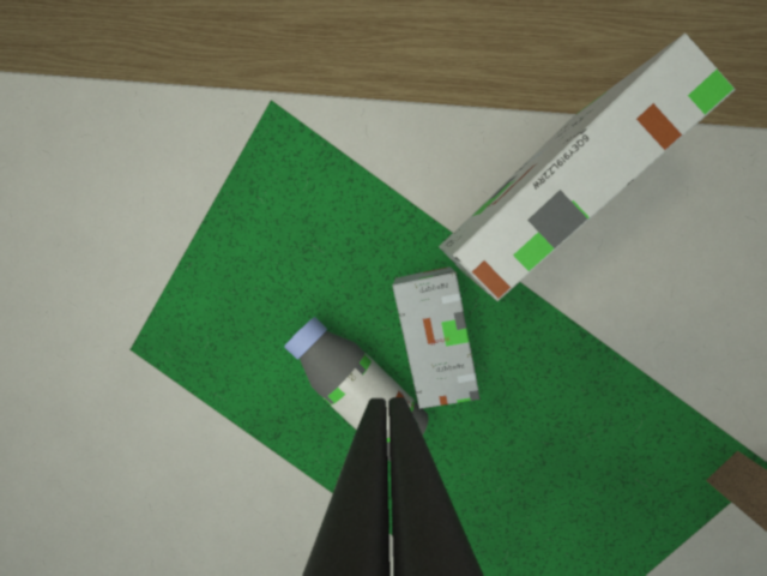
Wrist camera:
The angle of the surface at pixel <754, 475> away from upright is 0 deg.
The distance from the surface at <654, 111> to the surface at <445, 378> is 17.1 centimetres.
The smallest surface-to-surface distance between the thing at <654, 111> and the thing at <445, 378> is 0.4 centimetres.
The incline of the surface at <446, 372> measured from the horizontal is 0 deg.
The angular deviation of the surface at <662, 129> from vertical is 90 deg.
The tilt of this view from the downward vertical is 11 deg.
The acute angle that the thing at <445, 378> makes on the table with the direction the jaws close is 79 deg.
